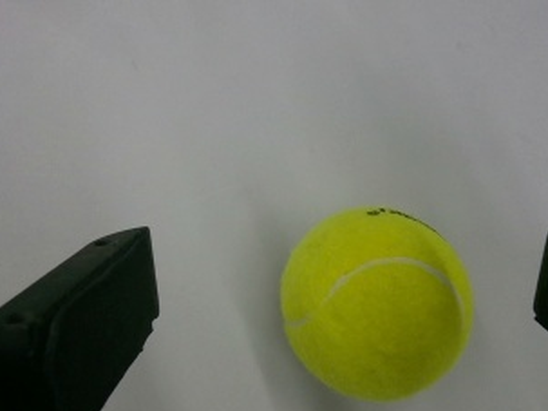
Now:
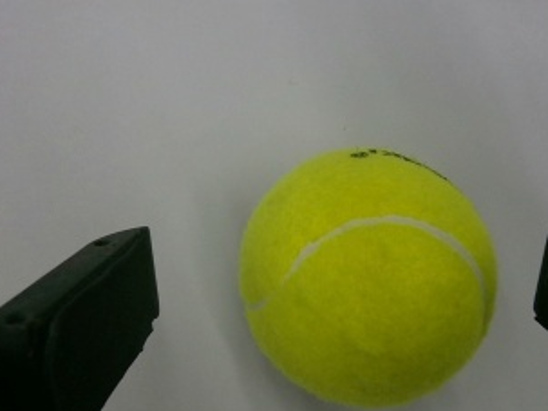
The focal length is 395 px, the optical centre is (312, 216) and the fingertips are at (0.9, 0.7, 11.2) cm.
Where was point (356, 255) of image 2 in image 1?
[376, 284]
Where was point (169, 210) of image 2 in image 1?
[206, 249]
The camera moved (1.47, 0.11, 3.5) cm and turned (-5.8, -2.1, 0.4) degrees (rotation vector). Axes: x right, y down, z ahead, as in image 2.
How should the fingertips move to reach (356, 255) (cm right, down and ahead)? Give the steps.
Match in image 1: (376, 284)
Lens distortion: small
Without the rotation = (376, 284) rotated by (5.8, 2.1, -0.4) degrees = (390, 243)
Shift in x = 390 - 356 = 34 px
Pixels from centre = 390 - 312 = 78 px
Depth = (focal length * move right - pixels from centre * move ahead) / shift = (395 * 1.47 - 78 * 3.5) / 34 = (580.65 - 273) / 34 = 307.65 / 34 = 9.0 cm
Right of the camera = (x - centre x) * depth / focal length = (356 - 312) * 9.0 / 395 = 1.0 cm
Down from the camera = (y - centre y) * depth / focal length = (255 - 216) * 9.0 / 395 = 0.9 cm
From the fingertips = (right, down, depth) - fingertips = (1.0, 0.9, 9.0) - (0.9, 0.7, 11.2) = (0.1, 0.2, -2.2) cm
Between the fingers? yes
